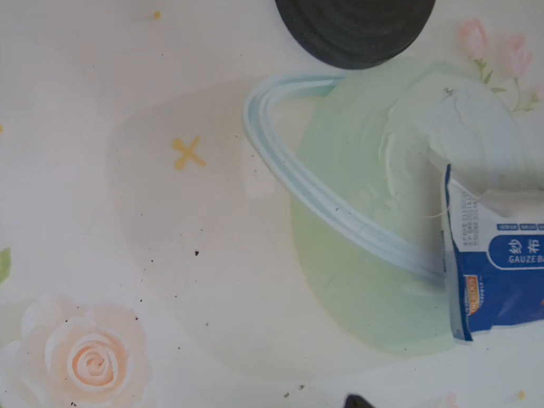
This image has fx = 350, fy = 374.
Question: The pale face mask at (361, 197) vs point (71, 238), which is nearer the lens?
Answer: point (71, 238)

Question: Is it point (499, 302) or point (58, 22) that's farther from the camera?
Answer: point (499, 302)

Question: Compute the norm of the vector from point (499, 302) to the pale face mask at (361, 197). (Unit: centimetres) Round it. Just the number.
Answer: 10

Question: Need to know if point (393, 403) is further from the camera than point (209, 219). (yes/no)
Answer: Yes.

